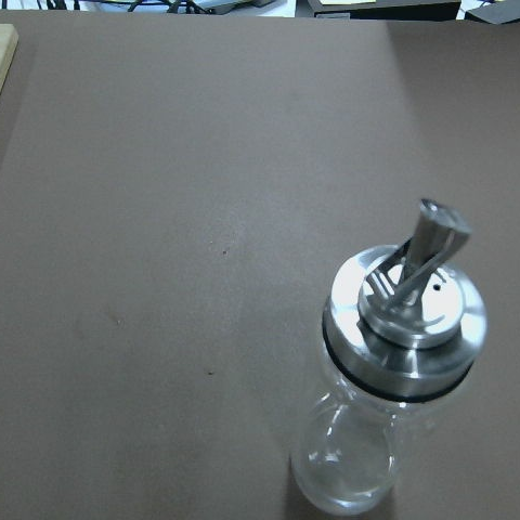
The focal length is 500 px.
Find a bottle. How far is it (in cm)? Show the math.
Location: (403, 325)
Edges: (322, 337), (463, 384)
Span in the image = sqrt((463 - 322)^2 + (384 - 337)^2) = 149 px
Real span ≈ 4.6 cm
Depth = focal length * real span / span in the image = 500 * 4.6 / 149 = 15.4 cm
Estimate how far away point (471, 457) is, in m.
0.29
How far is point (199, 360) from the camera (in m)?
0.32
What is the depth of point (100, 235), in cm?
37.0
